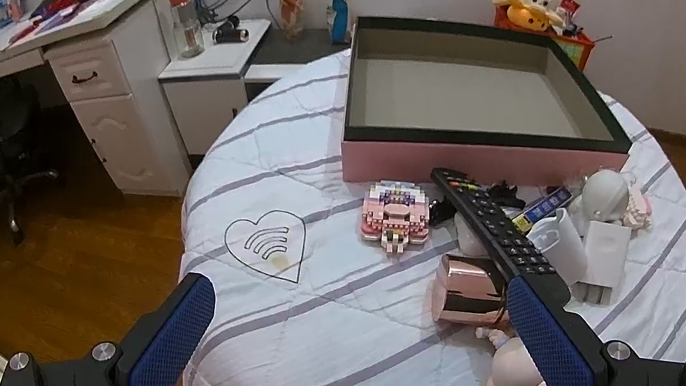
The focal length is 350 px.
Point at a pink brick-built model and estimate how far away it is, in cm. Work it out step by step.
Position in the image: (396, 211)
Edge pixels: (361, 217), (427, 217)
Size in the image = 427 - 361 = 66 px
Real size ≈ 5.0 cm
Depth = focal length * real size / size in the image = 350 * 5.0 / 66 = 26.5 cm
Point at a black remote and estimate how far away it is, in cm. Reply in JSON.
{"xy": [510, 250], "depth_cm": 20.2}
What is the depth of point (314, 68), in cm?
44.3
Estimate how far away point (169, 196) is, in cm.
120.3
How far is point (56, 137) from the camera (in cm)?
143.6
